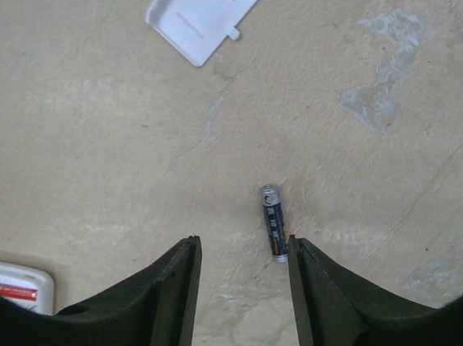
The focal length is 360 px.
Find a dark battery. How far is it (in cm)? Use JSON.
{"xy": [270, 189], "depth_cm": 18.6}
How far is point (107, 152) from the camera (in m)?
0.19
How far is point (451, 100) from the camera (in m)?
0.18
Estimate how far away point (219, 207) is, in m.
0.20
